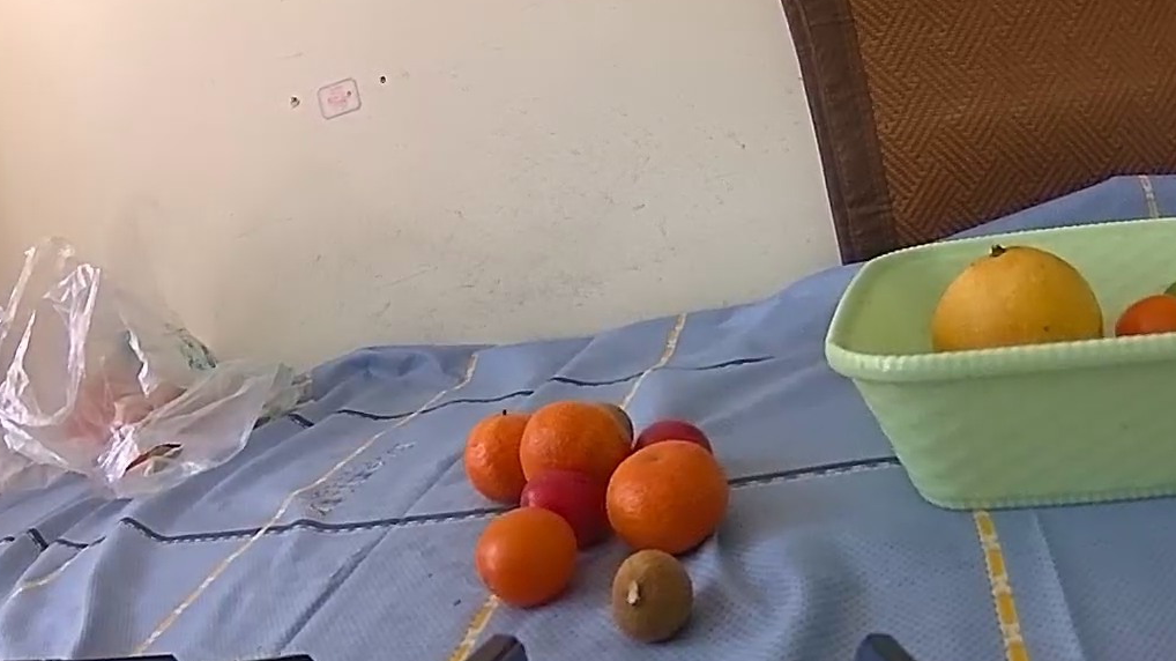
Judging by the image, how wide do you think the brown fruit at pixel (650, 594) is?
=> Approx. 2.2cm
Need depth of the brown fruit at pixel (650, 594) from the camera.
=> Approx. 21.9cm
